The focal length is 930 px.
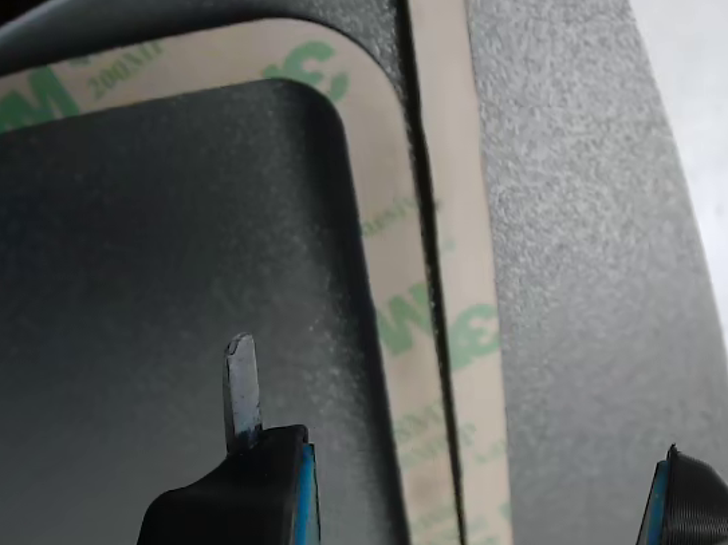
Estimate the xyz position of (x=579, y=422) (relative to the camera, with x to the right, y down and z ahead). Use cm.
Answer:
(5.1, 3.5, 21.1)

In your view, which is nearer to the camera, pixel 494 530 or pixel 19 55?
pixel 19 55

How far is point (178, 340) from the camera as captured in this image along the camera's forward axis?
7.63 inches

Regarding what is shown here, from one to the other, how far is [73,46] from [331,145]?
57 millimetres

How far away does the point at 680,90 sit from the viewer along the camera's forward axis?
18.5 cm

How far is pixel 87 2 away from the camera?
6.56 inches

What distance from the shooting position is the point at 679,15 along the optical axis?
17.9 cm

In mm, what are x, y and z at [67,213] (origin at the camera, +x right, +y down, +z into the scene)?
(-61, -12, 181)

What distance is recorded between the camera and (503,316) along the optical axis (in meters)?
0.200

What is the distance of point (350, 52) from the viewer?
15.9 centimetres

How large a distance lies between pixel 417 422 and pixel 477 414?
0.019 meters

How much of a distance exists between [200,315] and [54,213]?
3.8cm

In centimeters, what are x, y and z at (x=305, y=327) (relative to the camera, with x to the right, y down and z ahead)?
(-1.2, 1.2, 19.5)

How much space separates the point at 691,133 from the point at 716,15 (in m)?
0.027

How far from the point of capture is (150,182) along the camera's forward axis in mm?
181

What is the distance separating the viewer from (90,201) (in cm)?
18.1

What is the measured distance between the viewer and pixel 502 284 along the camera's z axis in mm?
197

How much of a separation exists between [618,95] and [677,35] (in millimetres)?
19
